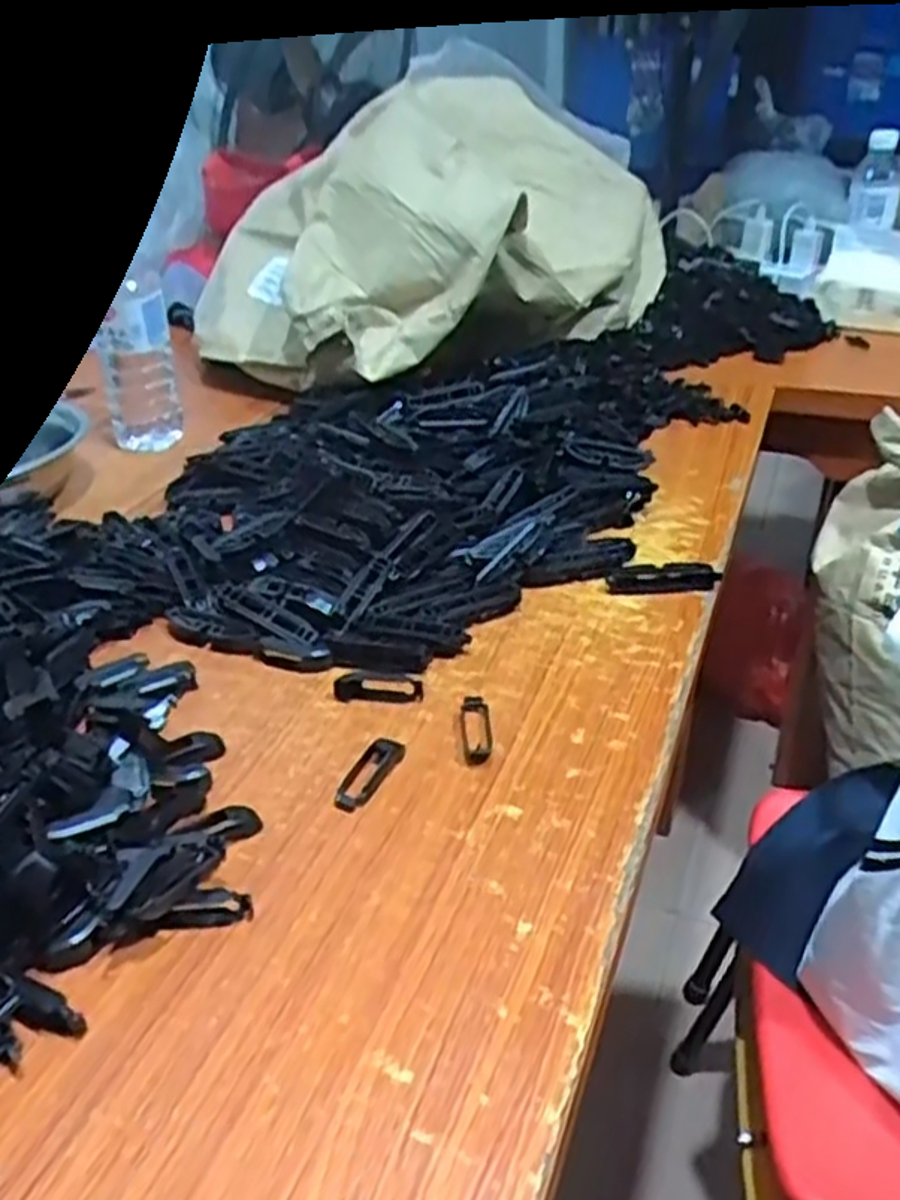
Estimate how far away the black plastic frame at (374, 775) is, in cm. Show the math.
Edge pixels: (395, 740), (338, 809)
Real span ≈ 5.1 cm
Span in pixels = √((395 - 338)² + (809 - 740)²) = 89 px
Focal length ≈ 960 px
Distance from the camera = focal length · real span / span in pixels = 960 · 5.1 / 89 = 55.0 cm
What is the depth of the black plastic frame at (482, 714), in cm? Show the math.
Edge pixels: (471, 695), (479, 765)
Real span ≈ 4.2 cm
Span in pixels = √((479 - 471)² + (765 - 695)²) = 70 px
Distance from the camera = focal length · real span / span in pixels = 960 · 4.2 / 70 = 57.6 cm
